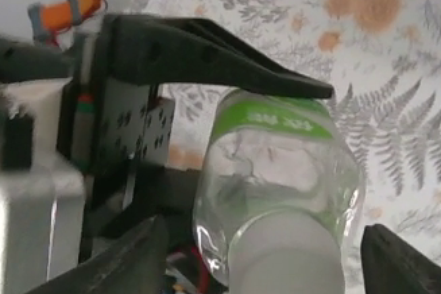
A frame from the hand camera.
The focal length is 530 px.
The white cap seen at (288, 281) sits 0.6 inches from the gripper's fingertips.
